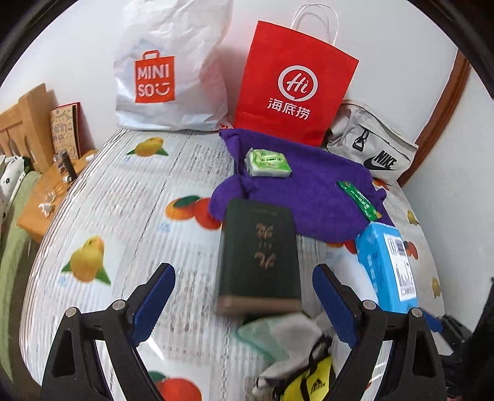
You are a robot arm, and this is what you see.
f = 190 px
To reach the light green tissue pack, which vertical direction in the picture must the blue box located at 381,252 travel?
up
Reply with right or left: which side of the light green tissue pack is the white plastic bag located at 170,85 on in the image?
left
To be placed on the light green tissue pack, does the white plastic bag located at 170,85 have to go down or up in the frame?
down
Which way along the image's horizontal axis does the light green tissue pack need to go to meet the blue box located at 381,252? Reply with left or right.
right
